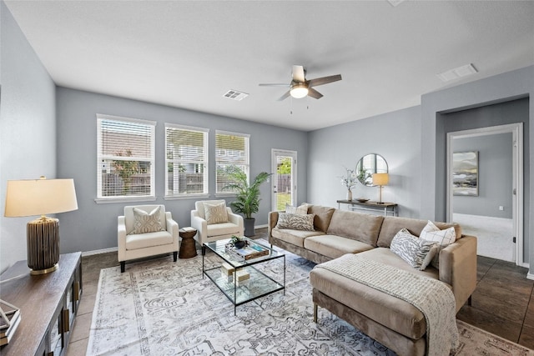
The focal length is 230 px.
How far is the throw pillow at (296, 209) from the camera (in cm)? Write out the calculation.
Opposite edges: (285, 207), (308, 209)
Actual size ≈ 38.7 cm
Size in the image = √((308 − 285)² + (209 − 207)²) = 23 px
Depth = focal length × actual size ÷ size in the image = 230 × 38.7 ÷ 23 = 387.0 cm
